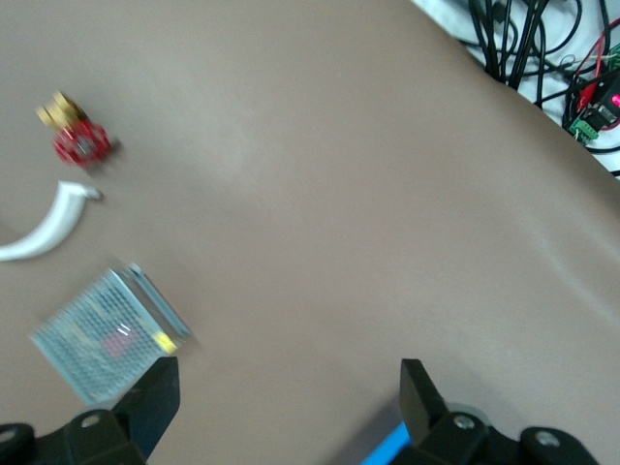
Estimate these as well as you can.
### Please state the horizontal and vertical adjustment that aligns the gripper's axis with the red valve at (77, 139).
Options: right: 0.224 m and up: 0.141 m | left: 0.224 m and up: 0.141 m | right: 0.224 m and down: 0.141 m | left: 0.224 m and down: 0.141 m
left: 0.224 m and up: 0.141 m

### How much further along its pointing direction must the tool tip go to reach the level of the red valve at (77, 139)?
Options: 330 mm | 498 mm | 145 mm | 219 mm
219 mm

